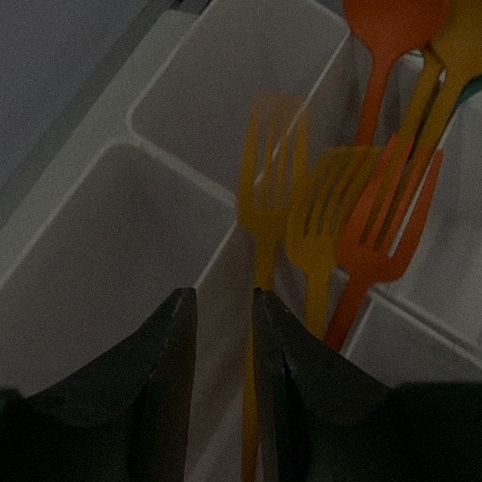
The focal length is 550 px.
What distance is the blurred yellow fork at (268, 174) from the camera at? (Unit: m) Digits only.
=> 0.189
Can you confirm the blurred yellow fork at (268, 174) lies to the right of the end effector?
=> yes
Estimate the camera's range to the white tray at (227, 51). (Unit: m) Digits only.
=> 0.234
